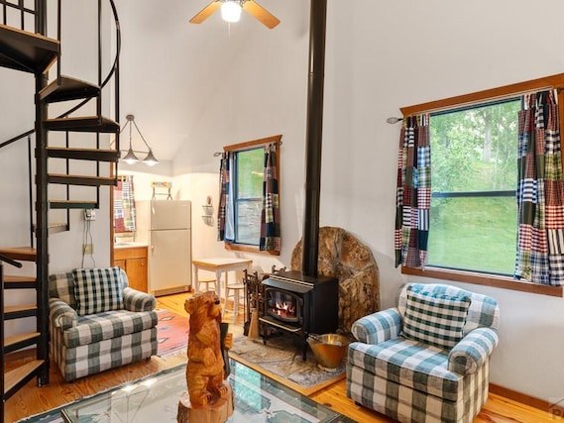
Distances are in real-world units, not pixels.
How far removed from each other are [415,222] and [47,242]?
2.98 metres

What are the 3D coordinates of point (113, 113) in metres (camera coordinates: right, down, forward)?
(-2.03, -1.18, 4.35)

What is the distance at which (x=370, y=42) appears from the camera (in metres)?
3.60

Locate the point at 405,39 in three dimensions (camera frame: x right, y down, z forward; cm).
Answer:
(112, -156, 335)

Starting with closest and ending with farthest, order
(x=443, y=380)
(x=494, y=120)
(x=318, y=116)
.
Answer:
1. (x=443, y=380)
2. (x=494, y=120)
3. (x=318, y=116)

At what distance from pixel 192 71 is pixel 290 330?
12.2 ft

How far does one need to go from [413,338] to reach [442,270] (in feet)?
2.24

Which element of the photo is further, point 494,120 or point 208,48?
point 208,48

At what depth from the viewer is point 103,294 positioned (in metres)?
3.36

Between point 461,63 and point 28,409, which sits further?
point 461,63

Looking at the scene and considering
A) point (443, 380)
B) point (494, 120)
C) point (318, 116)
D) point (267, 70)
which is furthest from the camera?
point (267, 70)

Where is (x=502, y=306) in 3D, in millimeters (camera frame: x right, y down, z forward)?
(1666, 721, 2835)

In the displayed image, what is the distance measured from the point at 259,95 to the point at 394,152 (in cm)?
211

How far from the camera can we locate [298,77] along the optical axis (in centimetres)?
425

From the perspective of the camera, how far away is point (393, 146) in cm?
345

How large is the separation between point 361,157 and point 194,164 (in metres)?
3.19

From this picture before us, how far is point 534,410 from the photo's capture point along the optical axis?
263 centimetres

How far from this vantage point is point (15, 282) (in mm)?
2686

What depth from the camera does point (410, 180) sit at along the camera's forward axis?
10.5ft

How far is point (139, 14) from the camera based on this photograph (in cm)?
410

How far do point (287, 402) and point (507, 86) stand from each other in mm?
2676

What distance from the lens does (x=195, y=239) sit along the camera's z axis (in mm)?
5927
